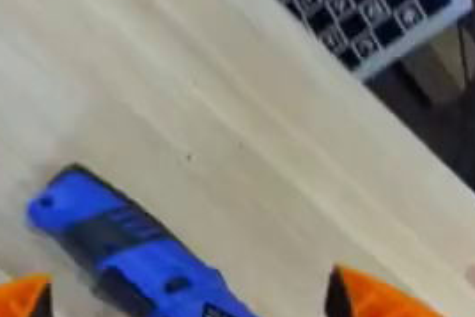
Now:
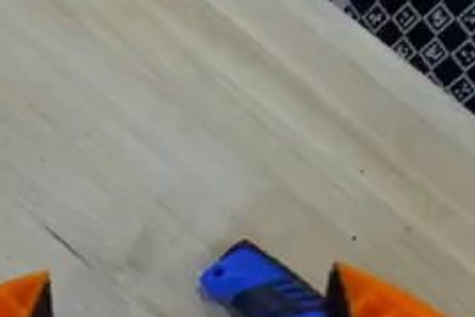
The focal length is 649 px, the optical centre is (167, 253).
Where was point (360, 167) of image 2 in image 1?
[194, 79]
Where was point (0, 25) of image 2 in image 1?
out of view
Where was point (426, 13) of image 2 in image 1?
out of view
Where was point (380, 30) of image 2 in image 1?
out of view
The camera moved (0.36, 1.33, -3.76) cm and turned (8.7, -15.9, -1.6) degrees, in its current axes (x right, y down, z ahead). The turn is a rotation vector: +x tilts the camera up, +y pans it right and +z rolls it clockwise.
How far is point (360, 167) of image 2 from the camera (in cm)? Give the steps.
Same point in image 1: (194, 79)
Lens distortion: small
Without the rotation = (194, 79) rotated by (-8.7, 15.9, 1.6) degrees = (382, 179)
Parallax in x = 382 - 360 = 22 px
Pixels from centre = 382 - 167 = 215 px
Depth = (focal length × move right - pixels from centre × move ahead) / parallax = (649 × 0.36 - 215 × (-3.76)) / 22 = (233.64 - (-808.4)) / 22 = 1042.04 / 22 = 47.4 cm
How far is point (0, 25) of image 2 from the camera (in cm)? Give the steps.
Same point in image 1: out of view, so can't triangulate
Depth by eye ≈ 45.0 cm
